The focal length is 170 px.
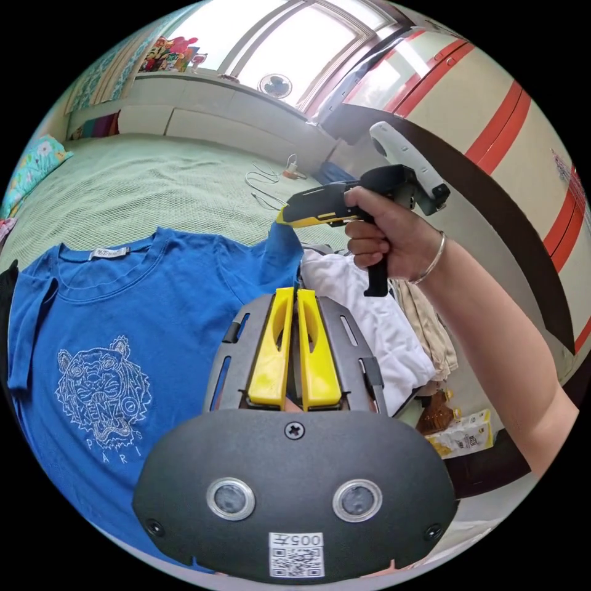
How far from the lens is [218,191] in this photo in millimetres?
538

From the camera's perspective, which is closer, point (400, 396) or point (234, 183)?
point (400, 396)

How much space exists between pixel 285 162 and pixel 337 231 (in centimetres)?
120.4

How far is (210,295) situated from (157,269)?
0.380 ft

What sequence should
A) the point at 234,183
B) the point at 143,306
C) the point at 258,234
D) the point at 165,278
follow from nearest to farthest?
the point at 143,306
the point at 165,278
the point at 258,234
the point at 234,183

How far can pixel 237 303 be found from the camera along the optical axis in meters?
0.298

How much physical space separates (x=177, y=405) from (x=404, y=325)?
489 mm

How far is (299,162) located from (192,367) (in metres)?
1.931

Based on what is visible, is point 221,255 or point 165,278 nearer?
point 165,278

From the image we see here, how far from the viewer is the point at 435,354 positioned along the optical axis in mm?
350

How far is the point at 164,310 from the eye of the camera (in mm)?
227

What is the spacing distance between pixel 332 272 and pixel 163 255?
1.128 feet

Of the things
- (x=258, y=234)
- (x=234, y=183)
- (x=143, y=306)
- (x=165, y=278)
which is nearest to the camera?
(x=143, y=306)

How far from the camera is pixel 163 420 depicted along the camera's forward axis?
146 mm

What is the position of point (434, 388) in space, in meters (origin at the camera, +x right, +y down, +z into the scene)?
(0.385, 0.246, 0.354)

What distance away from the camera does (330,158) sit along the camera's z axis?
1.568 meters

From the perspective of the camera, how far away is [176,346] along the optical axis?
0.698 feet

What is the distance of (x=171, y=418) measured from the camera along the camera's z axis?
0.507 ft

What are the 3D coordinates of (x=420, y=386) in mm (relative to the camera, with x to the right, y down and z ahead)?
(318, 225, 347)

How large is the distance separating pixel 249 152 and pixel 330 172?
0.809 metres

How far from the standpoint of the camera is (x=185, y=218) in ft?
1.178

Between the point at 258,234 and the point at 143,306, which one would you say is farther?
the point at 258,234

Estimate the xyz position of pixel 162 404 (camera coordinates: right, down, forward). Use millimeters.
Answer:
(-177, 136, 159)
